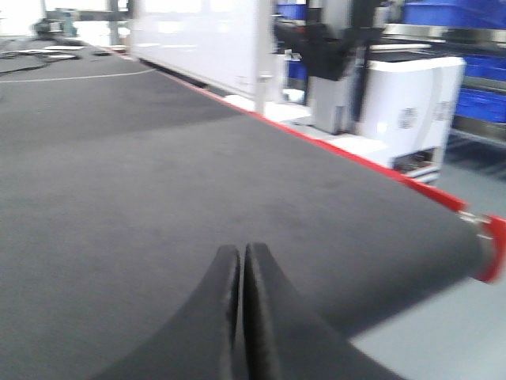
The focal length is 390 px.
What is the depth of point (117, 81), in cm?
141.6
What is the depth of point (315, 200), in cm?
57.5
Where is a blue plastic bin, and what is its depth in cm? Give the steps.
Position in the image: (480, 104)
Endpoints: (480, 118), (485, 91)
Apparent size = √((485 − 480)² + (118 − 91)²) = 27 px
Physical size ≈ 18.3 cm
Depth = focal length × physical size ÷ apparent size = 390 × 18.3 ÷ 27 = 264.3 cm
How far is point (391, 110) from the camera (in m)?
1.603
